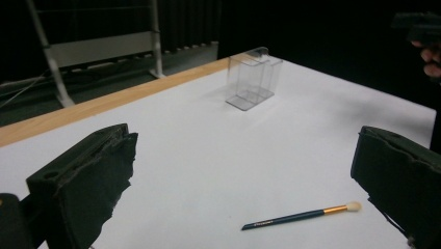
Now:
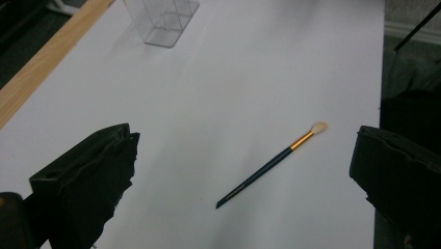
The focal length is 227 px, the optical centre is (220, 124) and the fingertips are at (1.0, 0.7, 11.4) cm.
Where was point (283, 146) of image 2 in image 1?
[317, 208]
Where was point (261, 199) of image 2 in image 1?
[288, 239]
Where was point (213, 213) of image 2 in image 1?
[238, 233]
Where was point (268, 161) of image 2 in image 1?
[301, 212]
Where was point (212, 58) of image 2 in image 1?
[273, 128]
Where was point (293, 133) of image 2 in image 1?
[328, 201]
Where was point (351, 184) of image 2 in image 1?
out of view
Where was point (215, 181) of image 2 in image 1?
[247, 208]
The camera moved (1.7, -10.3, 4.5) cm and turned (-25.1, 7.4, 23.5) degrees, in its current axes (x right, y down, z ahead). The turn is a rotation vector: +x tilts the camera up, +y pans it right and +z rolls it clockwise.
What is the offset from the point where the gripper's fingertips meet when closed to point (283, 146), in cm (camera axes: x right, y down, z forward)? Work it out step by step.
Match in image 1: (317, 208)
Lens distortion: small
Without the rotation = (317, 208) rotated by (25.1, -7.4, -23.5) degrees = (286, 70)
Shift in y = 70 - 146 = -76 px
Pixels from centre = 70 - 124 = -54 px
Depth = (focal length × move down - pixels from centre × move ahead) / shift = (227 × (-10.3) - (-54) × 4.5) / (-76) = (-2338.1 - (-243)) / (-76) = -2095.1 / (-76) = 27.6 cm
Right of the camera = (x - centre x) × depth / focal length = (283 - 220) × 27.6 / 227 = 7.7 cm
Down from the camera = (y - centre y) × depth / focal length = (146 - 124) × 27.6 / 227 = 2.7 cm
Offset = (right, down, depth) - fingertips = (7.7, 2.7, 27.6) - (1.0, 0.7, 11.4) = (6.7, 2.0, 16.2) cm
Is that point where the fingertips would close? no
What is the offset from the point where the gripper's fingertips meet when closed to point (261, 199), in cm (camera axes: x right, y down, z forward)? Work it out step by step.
Match in image 1: (288, 239)
Lens distortion: small
Without the rotation = (288, 239) rotated by (25.1, -7.4, -23.5) degrees = (269, 106)
Shift in y = 106 - 199 = -93 px
Pixels from centre = 106 - 124 = -18 px
Depth = (focal length × move down - pixels from centre × move ahead) / shift = (227 × (-10.3) - (-18) × 4.5) / (-93) = (-2338.1 - (-81)) / (-93) = -2257.1 / (-93) = 24.3 cm
Right of the camera = (x - centre x) × depth / focal length = (261 - 220) × 24.3 / 227 = 4.4 cm
Down from the camera = (y - centre y) × depth / focal length = (199 - 124) × 24.3 / 227 = 8.0 cm
Offset = (right, down, depth) - fingertips = (4.4, 8.0, 24.3) - (1.0, 0.7, 11.4) = (3.4, 7.3, 12.9) cm
Is that point where the fingertips would close? no
